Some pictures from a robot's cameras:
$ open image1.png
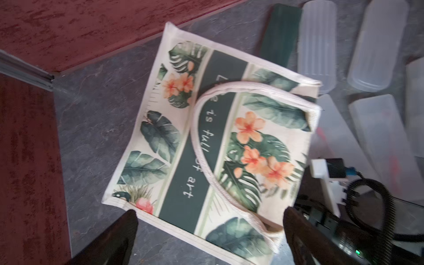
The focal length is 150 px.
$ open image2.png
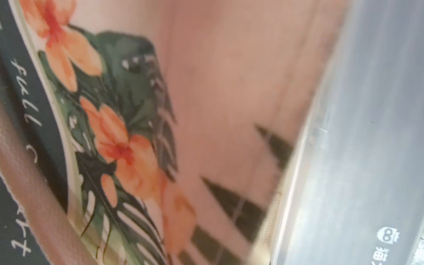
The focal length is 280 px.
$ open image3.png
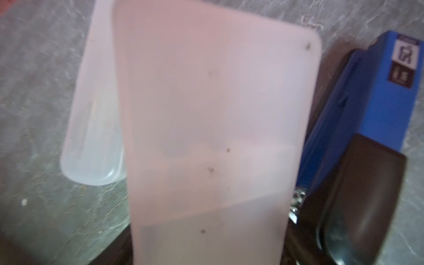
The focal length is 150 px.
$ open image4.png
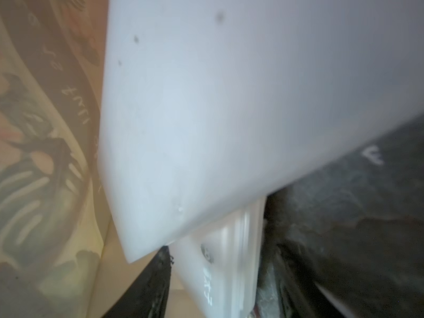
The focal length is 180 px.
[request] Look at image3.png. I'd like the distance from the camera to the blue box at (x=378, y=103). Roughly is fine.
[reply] Measured from the camera, the blue box at (x=378, y=103) is 9 centimetres away.
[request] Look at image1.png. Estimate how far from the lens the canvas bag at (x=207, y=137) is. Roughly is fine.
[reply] The canvas bag at (x=207, y=137) sits 23 centimetres from the camera.
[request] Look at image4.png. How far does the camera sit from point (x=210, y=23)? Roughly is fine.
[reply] Along the camera's viewing axis, point (x=210, y=23) is 5 centimetres out.
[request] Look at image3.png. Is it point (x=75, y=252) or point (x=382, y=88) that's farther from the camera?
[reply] For point (x=75, y=252) versus point (x=382, y=88), the deeper object is point (x=75, y=252).
